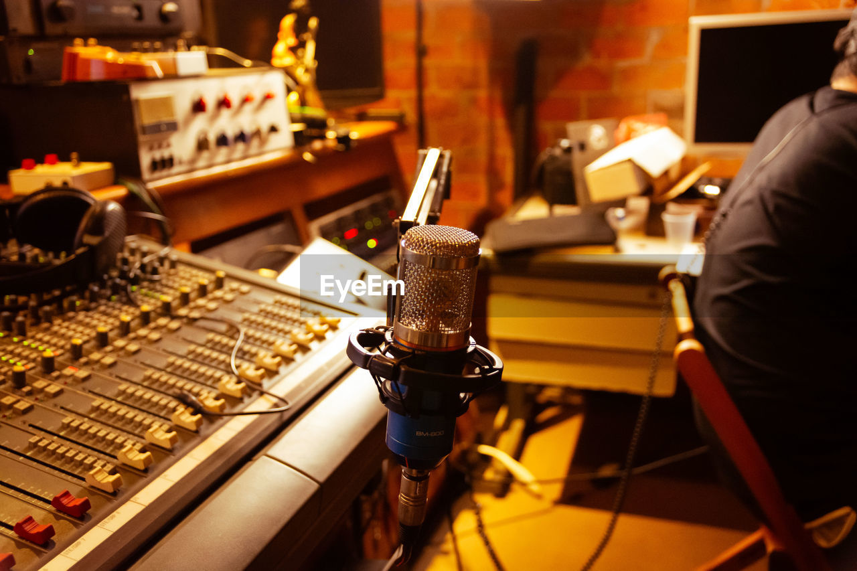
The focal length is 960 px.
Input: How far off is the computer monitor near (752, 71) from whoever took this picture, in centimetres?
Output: 210 cm.
